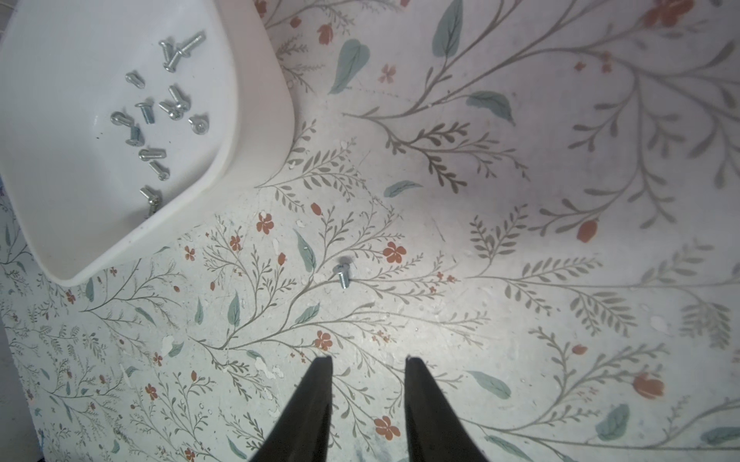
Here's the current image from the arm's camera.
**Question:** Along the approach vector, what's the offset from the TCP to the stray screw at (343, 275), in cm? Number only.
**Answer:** 8.3

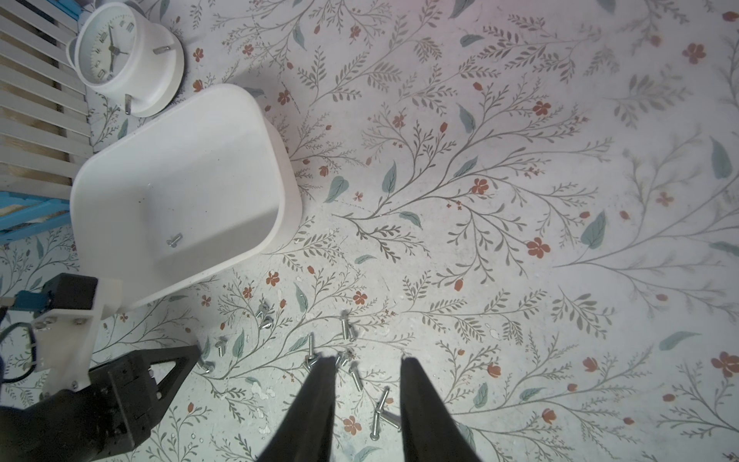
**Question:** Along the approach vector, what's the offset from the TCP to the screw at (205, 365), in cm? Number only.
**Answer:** 14.6

